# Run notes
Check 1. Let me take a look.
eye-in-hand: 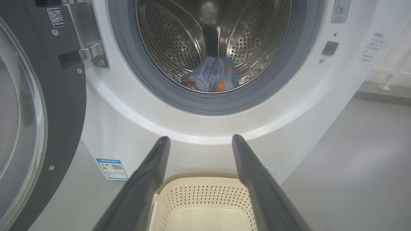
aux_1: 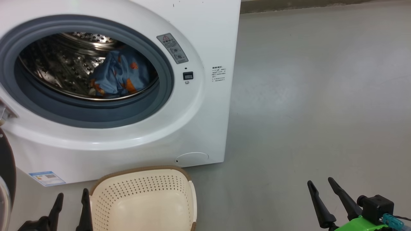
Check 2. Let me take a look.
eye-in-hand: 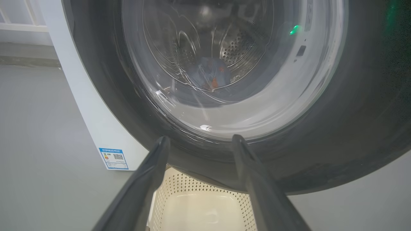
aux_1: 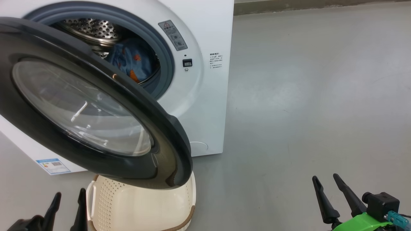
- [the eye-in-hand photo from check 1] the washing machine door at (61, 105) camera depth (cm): 20
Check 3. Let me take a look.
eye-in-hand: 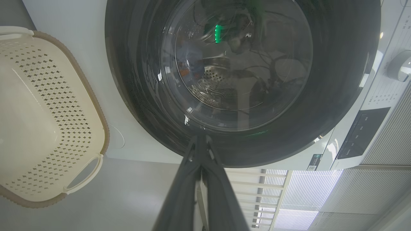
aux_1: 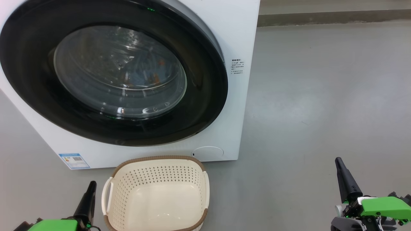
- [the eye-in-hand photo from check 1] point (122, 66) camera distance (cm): 27
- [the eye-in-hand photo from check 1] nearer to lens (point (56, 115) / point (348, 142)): point (56, 115)
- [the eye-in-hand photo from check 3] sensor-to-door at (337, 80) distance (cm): 26
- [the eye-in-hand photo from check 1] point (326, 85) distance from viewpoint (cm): 30
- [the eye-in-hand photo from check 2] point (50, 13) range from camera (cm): 25
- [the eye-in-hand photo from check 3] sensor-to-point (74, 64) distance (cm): 33
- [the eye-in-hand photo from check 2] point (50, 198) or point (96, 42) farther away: point (50, 198)
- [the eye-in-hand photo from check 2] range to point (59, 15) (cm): 25
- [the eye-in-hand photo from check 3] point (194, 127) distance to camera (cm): 38
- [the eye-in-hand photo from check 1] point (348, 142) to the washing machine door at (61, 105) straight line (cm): 110
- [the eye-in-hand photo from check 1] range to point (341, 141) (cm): 78
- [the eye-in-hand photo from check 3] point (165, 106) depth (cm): 36
